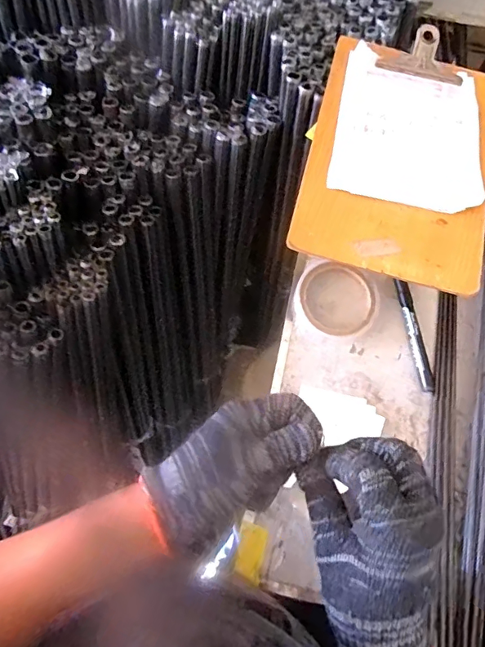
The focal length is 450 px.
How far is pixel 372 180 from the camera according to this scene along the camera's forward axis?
0.457 metres

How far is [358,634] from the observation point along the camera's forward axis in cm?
27.9

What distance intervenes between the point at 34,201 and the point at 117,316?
7.65 inches

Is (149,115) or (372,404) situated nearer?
(372,404)

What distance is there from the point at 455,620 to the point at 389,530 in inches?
10.42

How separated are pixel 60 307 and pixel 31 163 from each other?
0.752 ft

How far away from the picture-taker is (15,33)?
0.675 m

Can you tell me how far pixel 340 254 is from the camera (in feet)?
1.431

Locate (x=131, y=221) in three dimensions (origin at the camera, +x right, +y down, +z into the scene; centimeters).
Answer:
(-15.6, -14.5, 63.8)

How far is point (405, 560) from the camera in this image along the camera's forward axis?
0.269 metres

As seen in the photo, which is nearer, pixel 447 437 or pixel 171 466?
pixel 171 466

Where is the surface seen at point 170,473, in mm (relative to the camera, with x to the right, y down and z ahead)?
(-47, 98, 310)

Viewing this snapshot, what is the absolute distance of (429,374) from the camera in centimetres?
51.3

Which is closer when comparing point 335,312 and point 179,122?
point 335,312

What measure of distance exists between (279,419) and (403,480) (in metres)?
0.089

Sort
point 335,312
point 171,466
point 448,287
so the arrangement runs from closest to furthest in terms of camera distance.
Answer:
1. point 171,466
2. point 448,287
3. point 335,312

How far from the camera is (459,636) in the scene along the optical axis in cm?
44.3

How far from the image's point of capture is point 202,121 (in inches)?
26.60

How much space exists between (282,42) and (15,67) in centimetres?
39.2

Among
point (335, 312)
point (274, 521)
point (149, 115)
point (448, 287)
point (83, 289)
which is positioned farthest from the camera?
point (149, 115)

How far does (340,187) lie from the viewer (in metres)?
0.453

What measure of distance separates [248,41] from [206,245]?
0.325m

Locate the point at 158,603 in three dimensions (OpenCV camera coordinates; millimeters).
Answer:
(-55, 184, 319)
